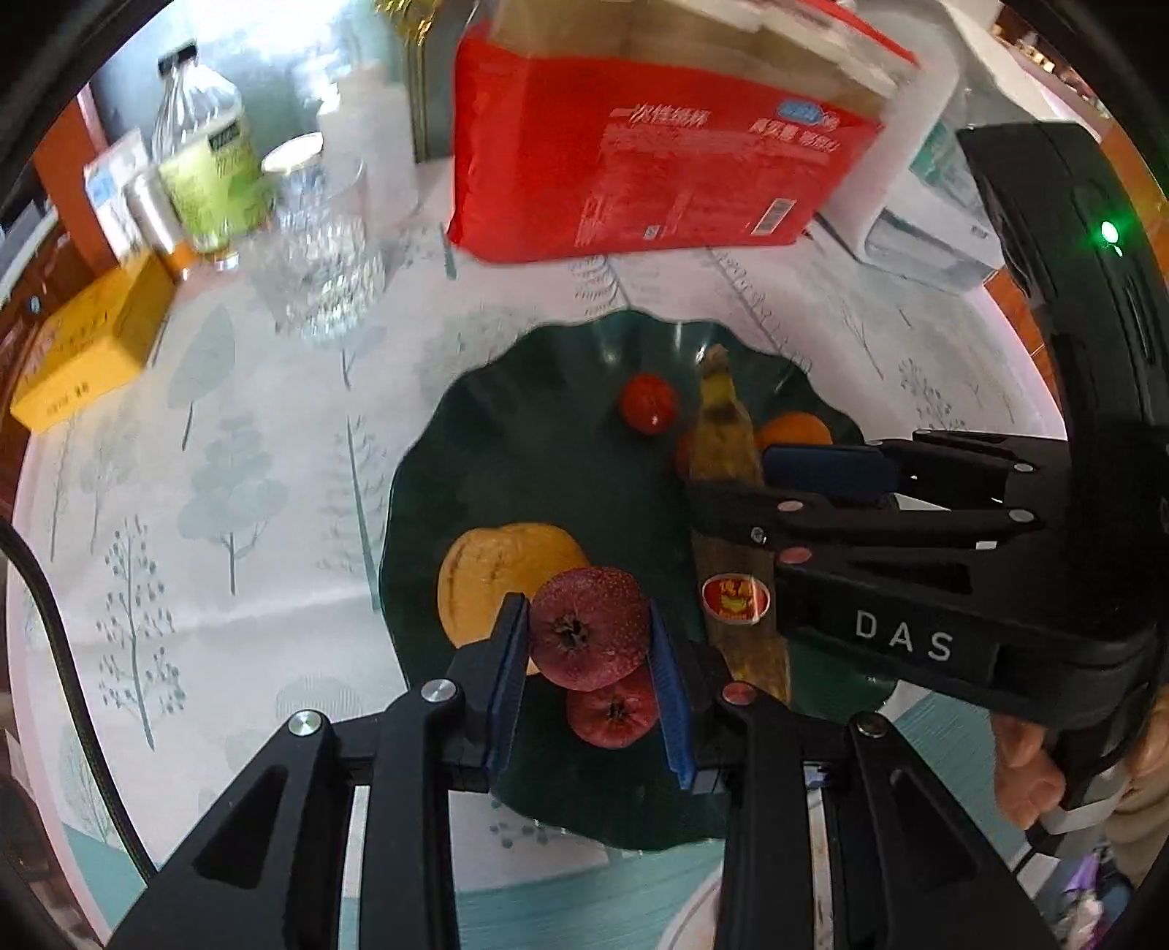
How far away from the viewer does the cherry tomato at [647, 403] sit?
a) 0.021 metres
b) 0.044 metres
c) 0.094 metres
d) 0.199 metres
d
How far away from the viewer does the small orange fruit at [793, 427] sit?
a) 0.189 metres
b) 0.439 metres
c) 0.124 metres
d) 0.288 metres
a
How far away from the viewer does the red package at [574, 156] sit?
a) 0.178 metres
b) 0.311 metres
a
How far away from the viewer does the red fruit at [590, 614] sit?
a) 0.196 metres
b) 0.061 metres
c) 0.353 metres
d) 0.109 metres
d
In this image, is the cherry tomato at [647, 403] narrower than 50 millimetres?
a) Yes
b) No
a
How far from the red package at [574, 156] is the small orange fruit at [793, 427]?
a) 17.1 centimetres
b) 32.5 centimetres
a
